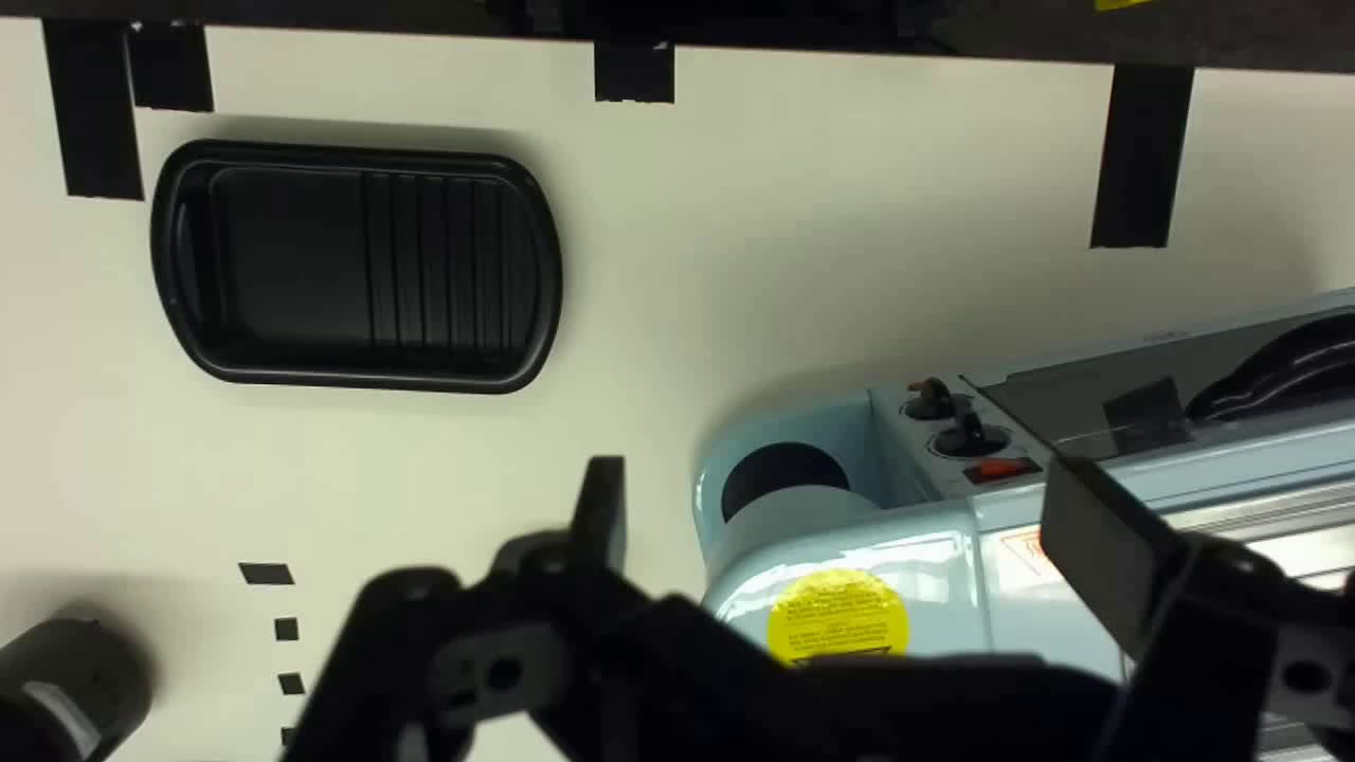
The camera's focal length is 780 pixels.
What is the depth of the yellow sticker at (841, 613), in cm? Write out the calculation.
Actual size ≈ 6.3 cm
Opposite edges: (768, 619), (905, 609)
Size in the image = √((905 − 768)² + (619 − 609)²) = 137 px
Distance from the camera = focal length × actual size / size in the image = 780 × 6.3 / 137 = 35.9 cm
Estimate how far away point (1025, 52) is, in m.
0.481
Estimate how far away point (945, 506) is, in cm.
34.7
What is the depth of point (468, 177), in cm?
49.5
